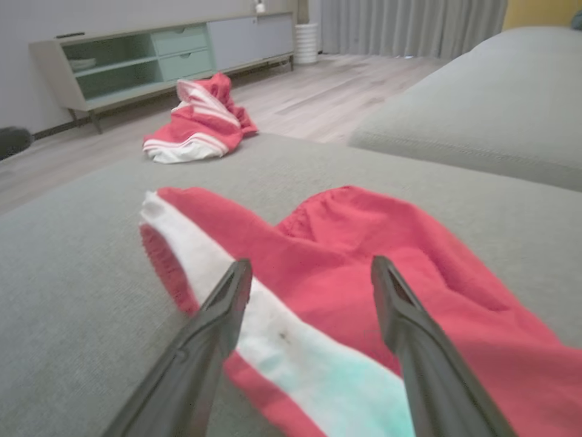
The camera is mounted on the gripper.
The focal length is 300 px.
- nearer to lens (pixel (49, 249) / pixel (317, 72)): Pixel (49, 249)
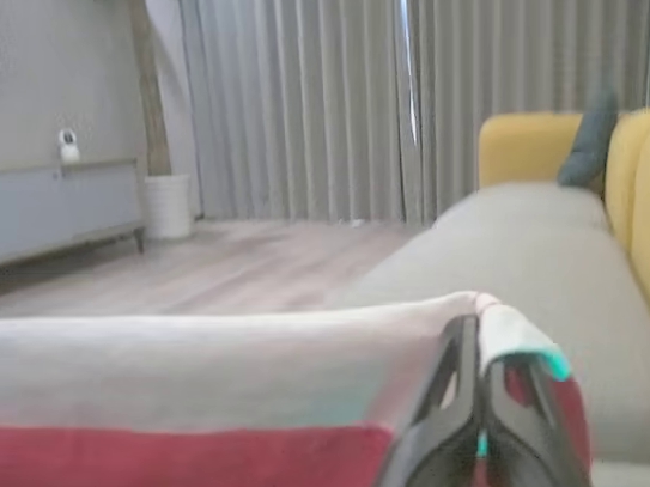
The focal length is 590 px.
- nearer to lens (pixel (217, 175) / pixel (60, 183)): Pixel (60, 183)
